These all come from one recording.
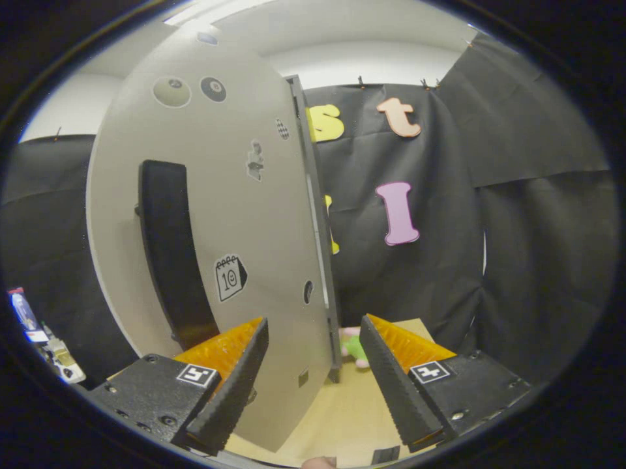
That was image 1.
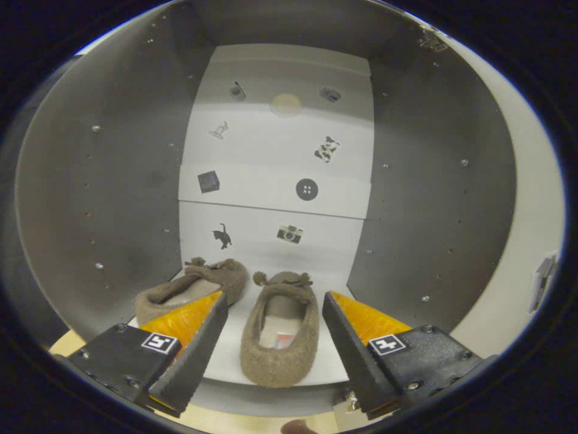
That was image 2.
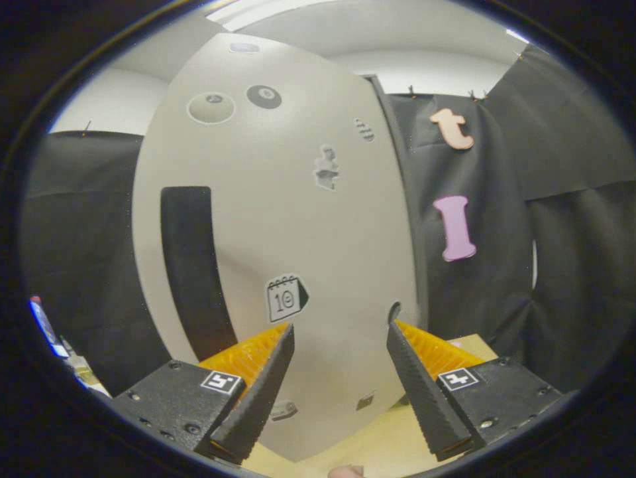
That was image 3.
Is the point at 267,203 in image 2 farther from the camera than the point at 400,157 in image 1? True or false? False.
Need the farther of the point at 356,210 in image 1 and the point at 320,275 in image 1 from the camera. The point at 356,210 in image 1.
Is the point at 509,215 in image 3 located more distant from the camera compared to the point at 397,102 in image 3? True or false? False.
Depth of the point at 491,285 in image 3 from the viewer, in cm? 70.7 cm.
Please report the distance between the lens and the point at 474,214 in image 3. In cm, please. 72.5 cm.
